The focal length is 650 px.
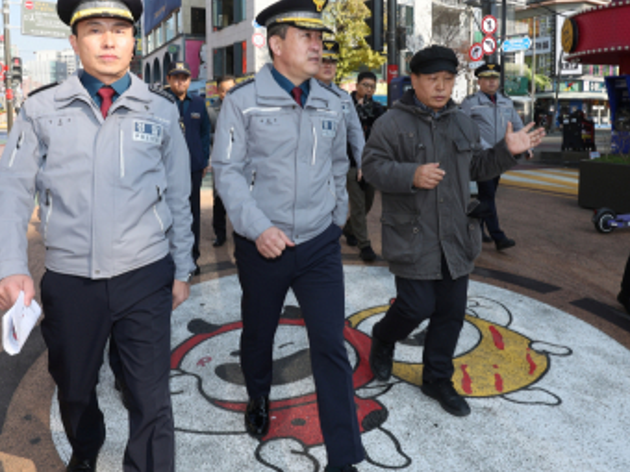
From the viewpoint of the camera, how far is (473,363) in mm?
4028

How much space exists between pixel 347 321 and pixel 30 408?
2.05 meters

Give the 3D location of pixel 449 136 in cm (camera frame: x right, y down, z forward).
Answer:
(69, -51, 325)

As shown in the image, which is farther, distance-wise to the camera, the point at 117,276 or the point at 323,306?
the point at 323,306

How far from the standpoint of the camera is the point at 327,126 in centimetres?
291

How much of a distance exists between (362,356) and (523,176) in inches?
452

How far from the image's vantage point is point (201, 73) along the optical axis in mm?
43585

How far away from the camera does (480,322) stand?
4700mm

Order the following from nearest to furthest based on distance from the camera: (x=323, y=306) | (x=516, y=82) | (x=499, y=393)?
(x=323, y=306) → (x=499, y=393) → (x=516, y=82)

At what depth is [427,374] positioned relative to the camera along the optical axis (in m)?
3.56

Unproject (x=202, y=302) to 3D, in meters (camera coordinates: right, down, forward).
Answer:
(-0.87, 0.52, 5.34)

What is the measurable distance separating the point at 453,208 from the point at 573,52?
17.3m

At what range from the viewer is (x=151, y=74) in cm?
5731

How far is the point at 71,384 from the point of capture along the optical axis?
2447 mm

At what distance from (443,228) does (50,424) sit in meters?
2.20

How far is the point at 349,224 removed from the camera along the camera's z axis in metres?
6.94

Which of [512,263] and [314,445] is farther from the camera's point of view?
[512,263]

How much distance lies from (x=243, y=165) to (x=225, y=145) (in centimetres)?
12

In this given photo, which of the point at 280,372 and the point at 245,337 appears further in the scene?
the point at 280,372

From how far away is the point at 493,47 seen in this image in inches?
686

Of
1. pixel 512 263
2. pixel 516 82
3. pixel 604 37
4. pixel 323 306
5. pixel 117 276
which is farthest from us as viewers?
pixel 516 82

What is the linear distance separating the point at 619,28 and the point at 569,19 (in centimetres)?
199

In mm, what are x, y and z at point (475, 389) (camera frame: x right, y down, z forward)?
(915, 871, 3673)
